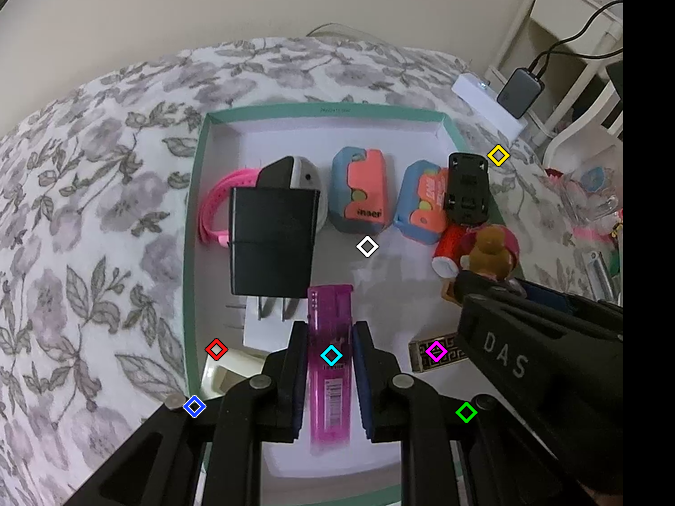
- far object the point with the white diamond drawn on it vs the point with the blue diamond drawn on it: point with the white diamond drawn on it
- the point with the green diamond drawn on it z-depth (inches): 2.5
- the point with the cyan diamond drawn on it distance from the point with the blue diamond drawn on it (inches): 2.5
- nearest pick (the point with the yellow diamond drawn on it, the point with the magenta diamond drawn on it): point with the magenta diamond drawn on it
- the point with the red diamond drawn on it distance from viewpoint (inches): 5.2
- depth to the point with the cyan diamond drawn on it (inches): 4.5
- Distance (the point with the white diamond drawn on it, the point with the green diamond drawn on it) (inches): 5.5
